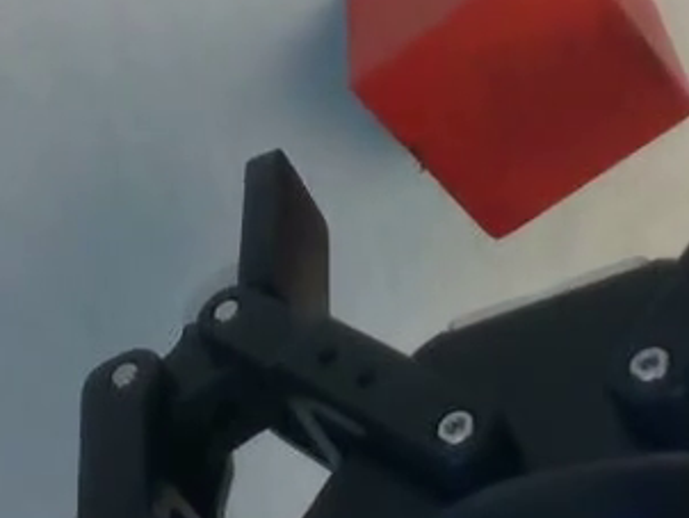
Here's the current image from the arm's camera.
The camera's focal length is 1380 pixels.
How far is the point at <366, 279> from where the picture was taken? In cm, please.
35.2 centimeters
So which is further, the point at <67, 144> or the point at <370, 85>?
The point at <67, 144>
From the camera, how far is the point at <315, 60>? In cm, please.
31.8 centimeters
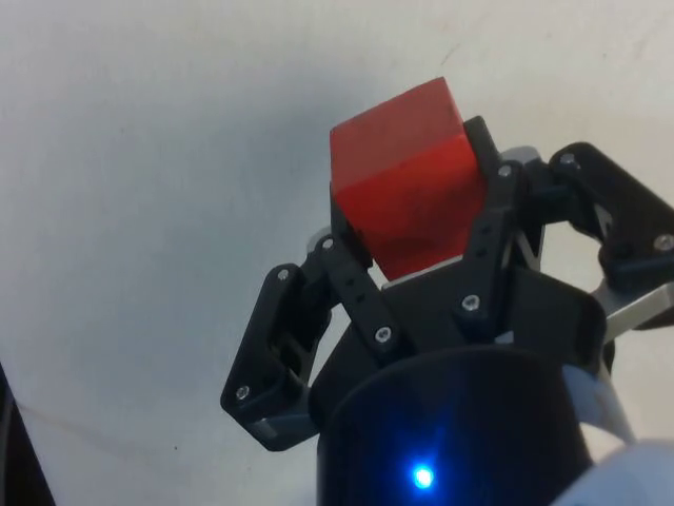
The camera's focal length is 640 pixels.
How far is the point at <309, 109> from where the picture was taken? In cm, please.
36.1 centimeters
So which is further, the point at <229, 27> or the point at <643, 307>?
The point at <229, 27>
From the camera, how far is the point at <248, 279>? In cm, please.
43.7 centimeters
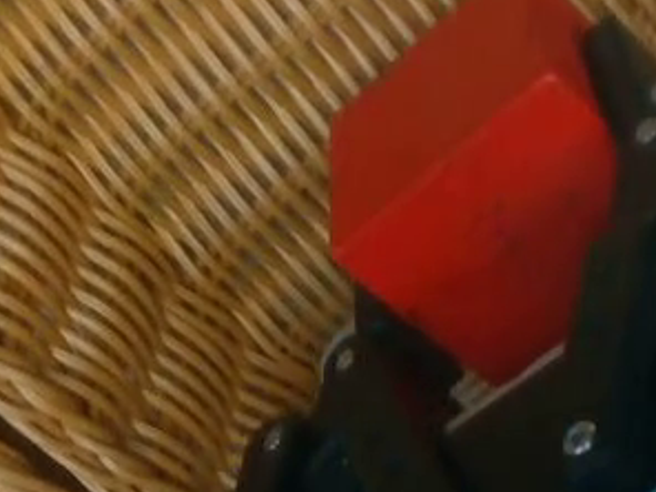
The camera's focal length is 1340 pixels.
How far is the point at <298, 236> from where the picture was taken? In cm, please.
31.7 centimeters
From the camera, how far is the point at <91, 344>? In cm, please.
29.6 centimeters
